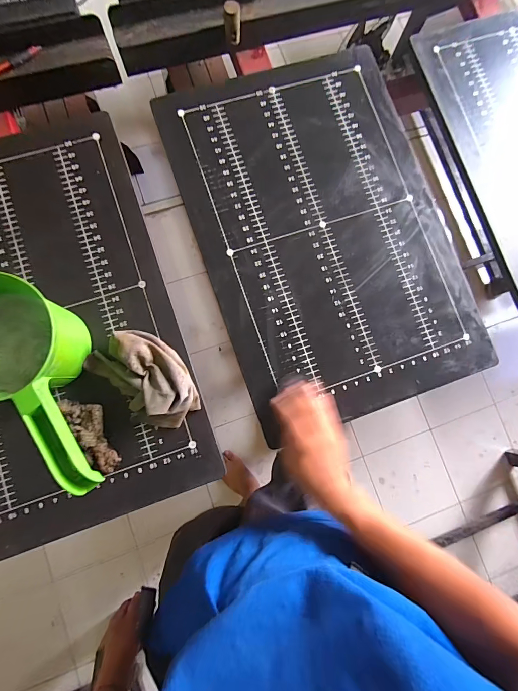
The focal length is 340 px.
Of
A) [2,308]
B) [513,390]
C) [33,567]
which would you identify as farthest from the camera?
[513,390]

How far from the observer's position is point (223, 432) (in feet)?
4.45

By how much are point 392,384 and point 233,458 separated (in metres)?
0.94

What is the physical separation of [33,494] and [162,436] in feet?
0.65

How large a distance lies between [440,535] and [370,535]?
1.17 meters

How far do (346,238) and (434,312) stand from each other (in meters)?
0.19

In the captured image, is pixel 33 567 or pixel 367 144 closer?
pixel 367 144

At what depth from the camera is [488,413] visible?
1490 millimetres

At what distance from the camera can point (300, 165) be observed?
0.57 meters

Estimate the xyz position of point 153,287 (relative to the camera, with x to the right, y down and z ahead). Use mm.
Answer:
(-160, -88, 514)

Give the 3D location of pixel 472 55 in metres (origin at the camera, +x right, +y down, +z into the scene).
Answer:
(0.395, -0.538, 0.629)

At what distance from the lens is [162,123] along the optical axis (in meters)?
0.56

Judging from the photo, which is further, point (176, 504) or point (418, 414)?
point (418, 414)

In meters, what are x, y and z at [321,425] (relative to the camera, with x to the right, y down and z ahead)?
(0.087, 0.113, 0.478)

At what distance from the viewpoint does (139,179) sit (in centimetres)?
145.6

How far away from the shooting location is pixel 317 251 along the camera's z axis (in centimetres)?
55.2

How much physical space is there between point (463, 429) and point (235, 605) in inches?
56.77

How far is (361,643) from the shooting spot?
26.2 centimetres

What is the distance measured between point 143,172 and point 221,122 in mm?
1065

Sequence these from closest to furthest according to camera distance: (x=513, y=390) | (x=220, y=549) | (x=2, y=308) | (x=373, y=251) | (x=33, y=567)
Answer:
1. (x=2, y=308)
2. (x=220, y=549)
3. (x=373, y=251)
4. (x=33, y=567)
5. (x=513, y=390)

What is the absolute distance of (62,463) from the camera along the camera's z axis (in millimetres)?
358

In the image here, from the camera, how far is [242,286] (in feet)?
1.75

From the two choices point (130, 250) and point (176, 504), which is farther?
point (176, 504)
